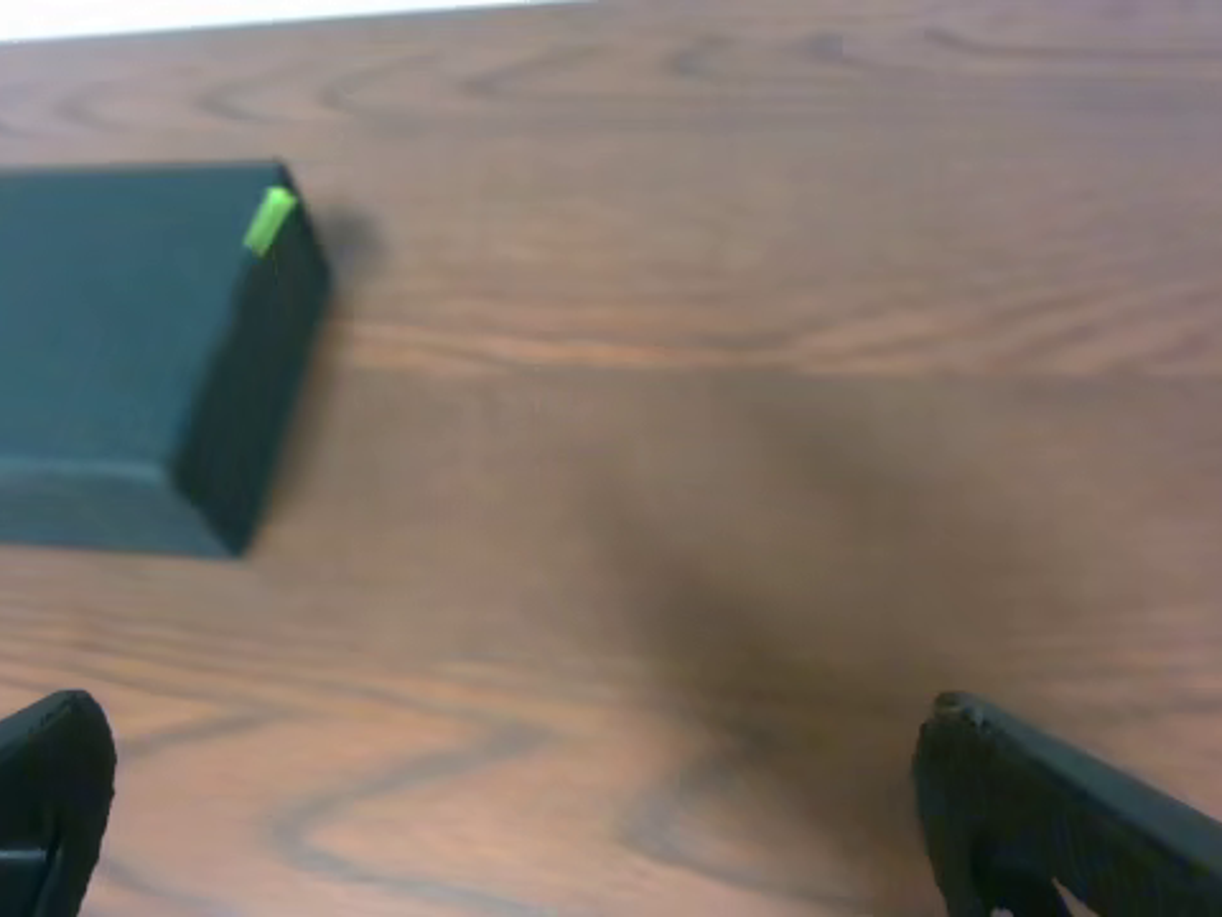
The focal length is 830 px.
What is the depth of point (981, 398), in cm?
38.7
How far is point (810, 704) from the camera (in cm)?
32.3
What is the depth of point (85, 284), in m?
0.38
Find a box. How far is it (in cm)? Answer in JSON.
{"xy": [39, 398], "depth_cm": 34.6}
